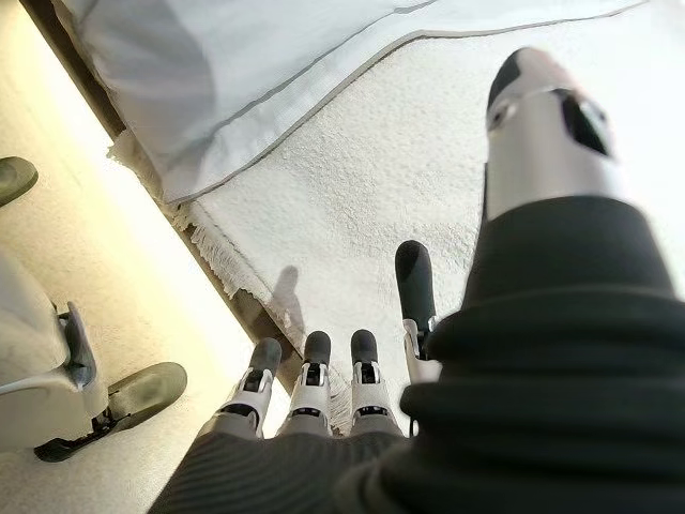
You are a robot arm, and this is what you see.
1. Next, the distance between the spot at x=274, y=210 and the blanket at pixel x=407, y=161.
13.9cm.
2. what is distance of the blanket at pixel x=407, y=161 to the camera
29.8cm.
3. i need the depth for the spot at x=475, y=160
29.0cm.
4. closest to cam between the spot at x=523, y=19 and the spot at x=415, y=305?
The spot at x=415, y=305.
5. How much distance separates the camera from the spot at x=454, y=295?
30.4cm.
6. what is distance of the spot at x=328, y=50 to the camera
29.7cm.
7. distance camera the spot at x=332, y=170
32.0cm.
8. Estimate depth: the spot at x=274, y=210.
33.9cm.
